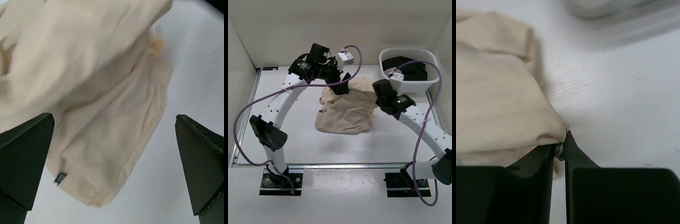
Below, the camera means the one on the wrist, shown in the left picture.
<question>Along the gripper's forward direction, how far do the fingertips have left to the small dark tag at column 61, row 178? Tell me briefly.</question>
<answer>Roughly 6.1 centimeters.</answer>
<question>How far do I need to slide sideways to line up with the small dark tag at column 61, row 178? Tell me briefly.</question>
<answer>Estimate: 10.8 centimeters left.</answer>
